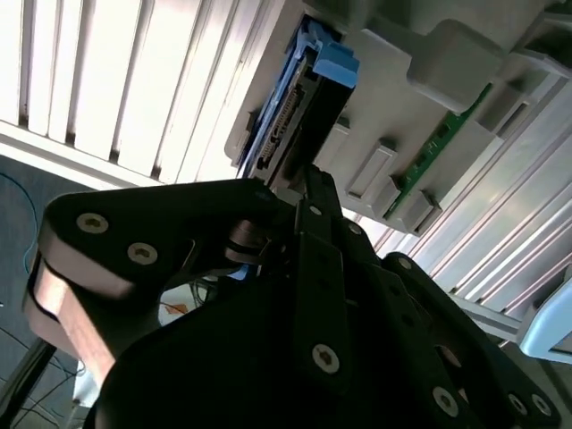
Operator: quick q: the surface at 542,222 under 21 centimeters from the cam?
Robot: no
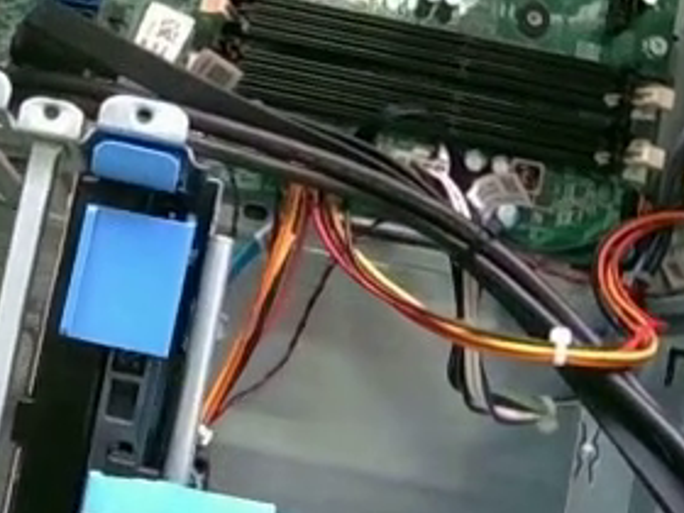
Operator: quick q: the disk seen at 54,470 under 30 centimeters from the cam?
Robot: yes
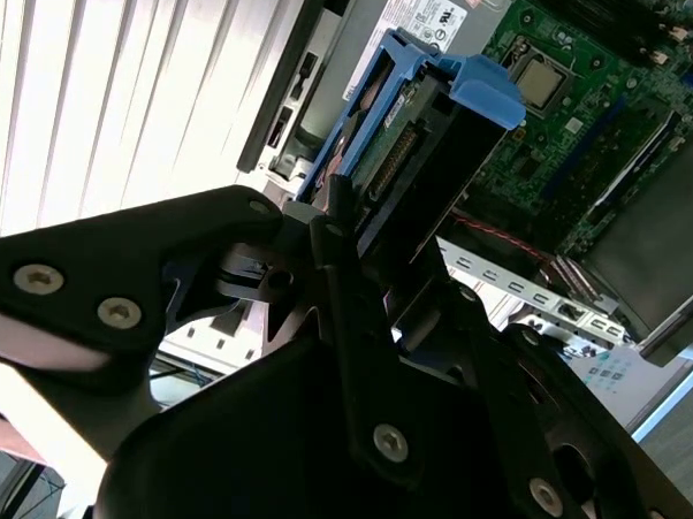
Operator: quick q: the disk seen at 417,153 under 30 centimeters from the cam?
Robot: yes
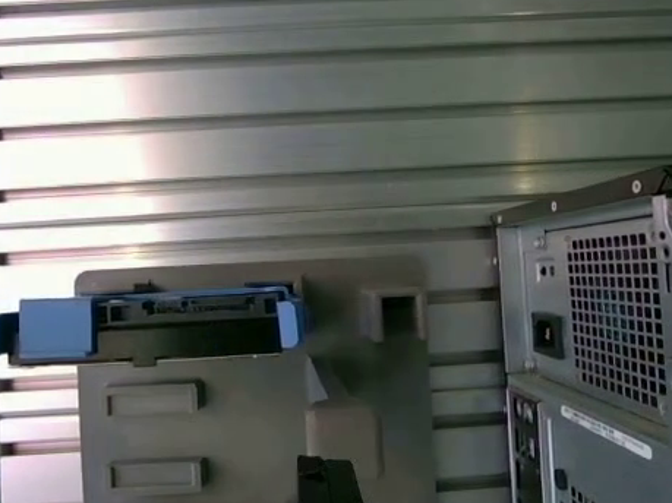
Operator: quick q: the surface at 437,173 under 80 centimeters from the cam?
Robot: yes
